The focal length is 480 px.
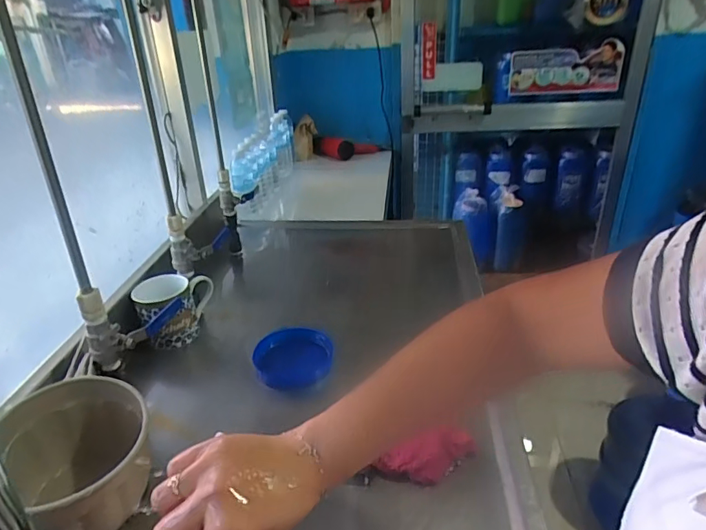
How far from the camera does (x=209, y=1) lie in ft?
4.833

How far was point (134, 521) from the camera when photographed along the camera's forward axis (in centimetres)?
53.8

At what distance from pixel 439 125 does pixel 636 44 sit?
76.3cm

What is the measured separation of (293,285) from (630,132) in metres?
1.862

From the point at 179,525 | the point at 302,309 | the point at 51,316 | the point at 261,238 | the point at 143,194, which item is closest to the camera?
the point at 179,525

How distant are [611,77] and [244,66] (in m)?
1.472

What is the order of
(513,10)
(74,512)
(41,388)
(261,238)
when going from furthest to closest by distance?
(513,10) > (261,238) > (41,388) > (74,512)

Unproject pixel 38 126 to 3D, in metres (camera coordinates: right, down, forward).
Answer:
(-0.326, -0.144, 0.499)

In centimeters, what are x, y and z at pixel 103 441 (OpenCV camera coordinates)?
(-30.9, 21.9, 59.7)

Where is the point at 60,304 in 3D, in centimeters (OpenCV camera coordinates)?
(-45.2, 6.0, 74.2)

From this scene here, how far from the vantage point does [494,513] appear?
1.749ft

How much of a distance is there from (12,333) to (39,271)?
0.099m

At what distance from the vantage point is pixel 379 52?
1.858 meters

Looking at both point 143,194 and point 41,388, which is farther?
point 143,194

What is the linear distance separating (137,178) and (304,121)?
943 mm

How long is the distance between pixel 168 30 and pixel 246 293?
59.2cm

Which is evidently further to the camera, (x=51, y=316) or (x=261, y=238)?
(x=261, y=238)

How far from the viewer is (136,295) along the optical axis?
780 mm

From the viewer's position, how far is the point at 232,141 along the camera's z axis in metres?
1.533

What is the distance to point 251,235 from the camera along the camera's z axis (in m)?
1.276

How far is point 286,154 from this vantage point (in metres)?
1.695

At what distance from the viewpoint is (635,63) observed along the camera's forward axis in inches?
72.39

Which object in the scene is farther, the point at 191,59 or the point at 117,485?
the point at 191,59
